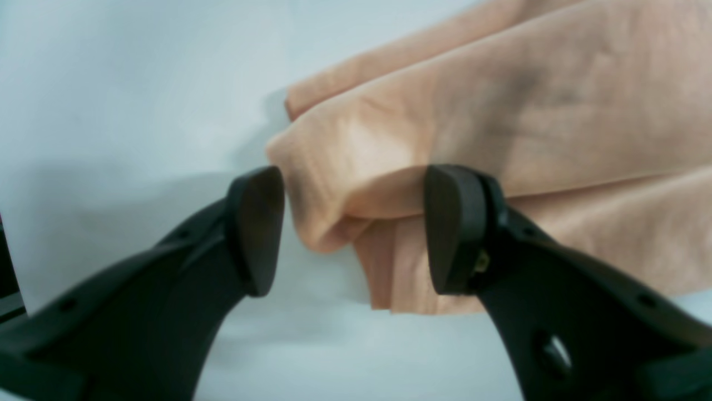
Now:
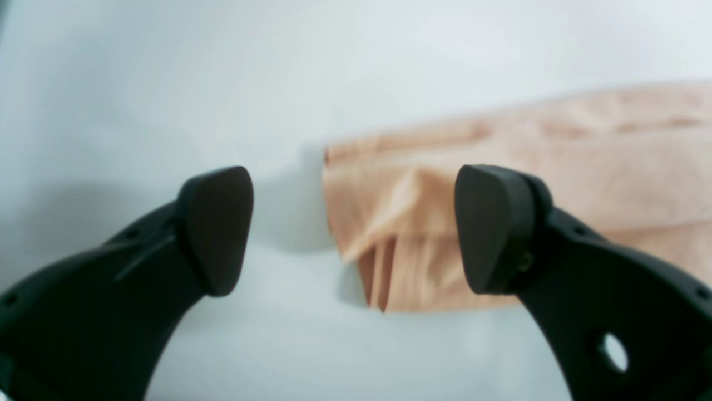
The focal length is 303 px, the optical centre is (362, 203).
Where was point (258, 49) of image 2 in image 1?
out of view
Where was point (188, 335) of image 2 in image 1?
hidden
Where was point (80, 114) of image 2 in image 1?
[69, 86]
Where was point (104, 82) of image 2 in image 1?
[82, 43]
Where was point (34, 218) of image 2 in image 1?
[55, 203]
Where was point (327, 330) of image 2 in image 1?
[360, 314]
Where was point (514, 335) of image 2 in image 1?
hidden
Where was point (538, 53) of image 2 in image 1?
out of view
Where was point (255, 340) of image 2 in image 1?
[280, 324]
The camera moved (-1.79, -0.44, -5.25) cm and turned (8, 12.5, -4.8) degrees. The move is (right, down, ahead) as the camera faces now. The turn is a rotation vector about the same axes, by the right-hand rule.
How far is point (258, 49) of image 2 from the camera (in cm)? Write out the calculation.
Same point in image 1: out of view, so can't triangulate
Depth by eye ≈ 19.8 cm
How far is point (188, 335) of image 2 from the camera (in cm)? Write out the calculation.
Same point in image 1: hidden, so can't triangulate
Depth by eye ≈ 20.1 cm
